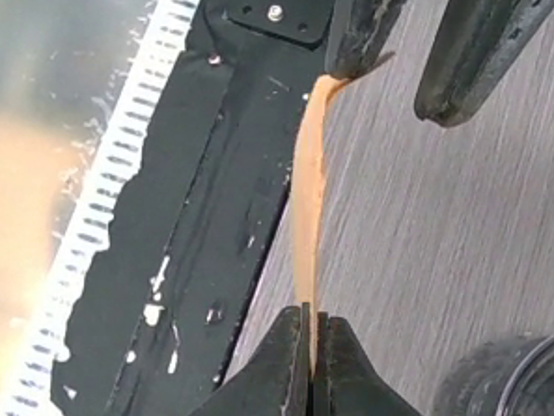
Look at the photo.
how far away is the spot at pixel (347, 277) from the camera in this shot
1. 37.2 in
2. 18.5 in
2.
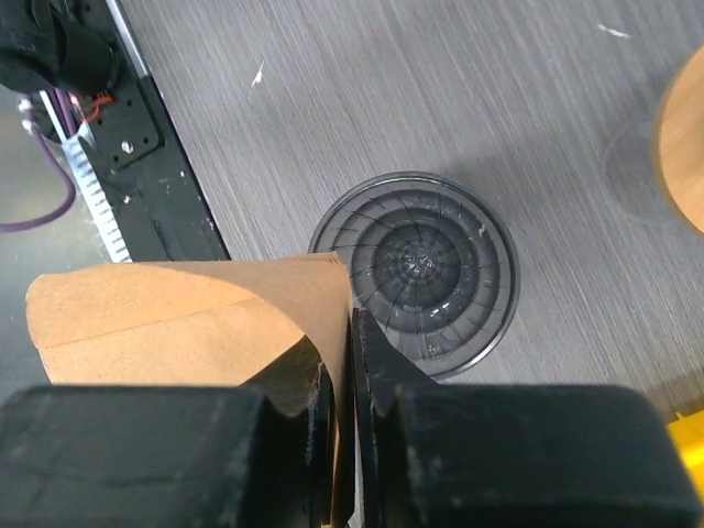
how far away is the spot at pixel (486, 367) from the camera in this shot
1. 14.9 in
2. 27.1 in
1.
